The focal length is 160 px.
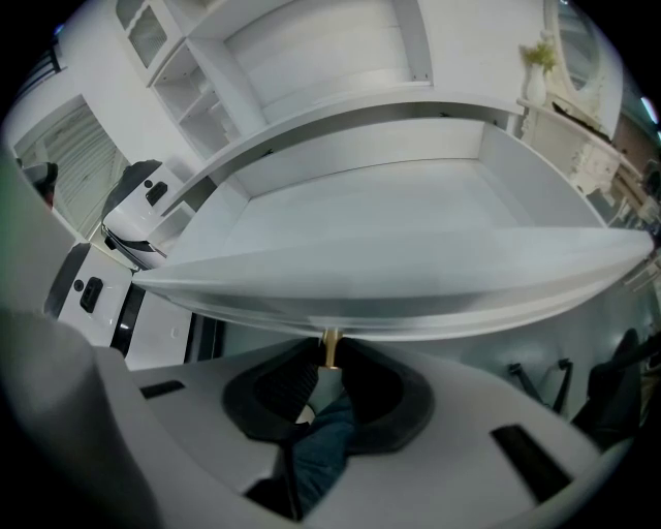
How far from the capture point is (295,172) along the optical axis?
299 millimetres

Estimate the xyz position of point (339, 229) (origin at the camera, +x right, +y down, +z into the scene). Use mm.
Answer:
(12, -42, 198)

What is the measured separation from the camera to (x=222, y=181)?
31.2 cm

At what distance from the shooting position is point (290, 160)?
0.277 meters

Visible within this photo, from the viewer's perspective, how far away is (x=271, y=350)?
3.04 inches

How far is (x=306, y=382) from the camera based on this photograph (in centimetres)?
8.5

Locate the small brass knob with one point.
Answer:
(331,347)

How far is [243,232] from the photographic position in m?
0.286

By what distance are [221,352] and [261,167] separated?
117.2cm

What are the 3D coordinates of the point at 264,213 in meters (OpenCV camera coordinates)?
(-0.133, -0.100, 0.296)

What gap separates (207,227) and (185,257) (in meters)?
0.073

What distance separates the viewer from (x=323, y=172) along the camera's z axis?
29.6cm

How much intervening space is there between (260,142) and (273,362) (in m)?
0.299

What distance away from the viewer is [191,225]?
0.737ft

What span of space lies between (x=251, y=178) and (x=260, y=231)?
0.159 meters

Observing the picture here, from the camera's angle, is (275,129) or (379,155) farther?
(379,155)

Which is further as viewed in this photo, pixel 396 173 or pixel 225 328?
pixel 225 328
